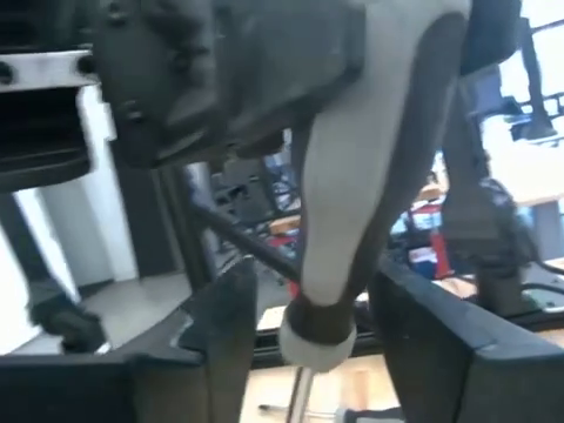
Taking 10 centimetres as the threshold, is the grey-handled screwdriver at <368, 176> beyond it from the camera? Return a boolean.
False
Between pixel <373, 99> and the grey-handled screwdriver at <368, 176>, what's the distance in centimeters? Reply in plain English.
It's about 1.3 centimetres.
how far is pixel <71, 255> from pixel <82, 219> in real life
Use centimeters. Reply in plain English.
41.8 centimetres or so.
